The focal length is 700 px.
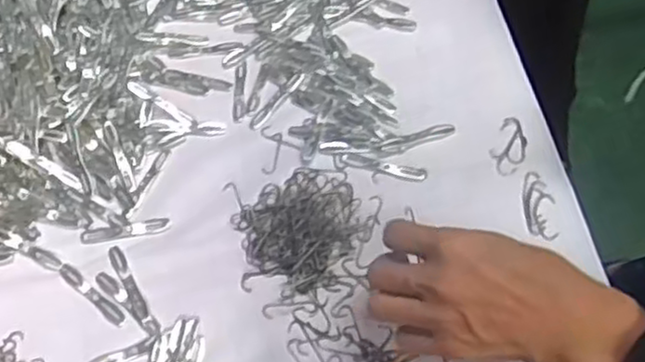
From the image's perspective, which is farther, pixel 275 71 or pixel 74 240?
pixel 275 71

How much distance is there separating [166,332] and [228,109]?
0.683 ft

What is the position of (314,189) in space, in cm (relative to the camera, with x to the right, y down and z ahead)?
(-0.7, 0.7, 55.9)

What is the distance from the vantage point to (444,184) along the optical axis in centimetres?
57.4

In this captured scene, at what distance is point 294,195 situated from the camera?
0.562 metres

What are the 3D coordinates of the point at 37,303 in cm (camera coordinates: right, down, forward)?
(-21.5, 9.2, 52.2)

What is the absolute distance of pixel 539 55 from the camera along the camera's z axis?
1234 millimetres

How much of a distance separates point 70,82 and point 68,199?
0.360ft

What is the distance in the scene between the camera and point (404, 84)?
62.5 cm

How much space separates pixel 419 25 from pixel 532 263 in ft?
1.083

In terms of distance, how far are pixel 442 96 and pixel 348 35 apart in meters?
0.108

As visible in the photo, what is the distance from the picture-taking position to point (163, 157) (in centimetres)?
58.6

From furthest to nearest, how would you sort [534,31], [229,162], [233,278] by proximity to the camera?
1. [534,31]
2. [229,162]
3. [233,278]

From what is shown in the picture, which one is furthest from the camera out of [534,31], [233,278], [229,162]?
[534,31]

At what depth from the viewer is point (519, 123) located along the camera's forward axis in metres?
0.599

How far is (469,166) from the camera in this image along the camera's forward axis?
0.581m

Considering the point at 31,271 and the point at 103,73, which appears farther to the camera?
the point at 103,73

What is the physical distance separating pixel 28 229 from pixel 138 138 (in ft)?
0.380

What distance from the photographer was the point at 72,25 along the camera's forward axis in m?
0.640

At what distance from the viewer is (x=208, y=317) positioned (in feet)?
1.687

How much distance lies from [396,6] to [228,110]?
7.69 inches

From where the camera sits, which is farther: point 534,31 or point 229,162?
point 534,31

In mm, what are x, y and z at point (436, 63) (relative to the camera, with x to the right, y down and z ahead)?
(101, -106, 638)
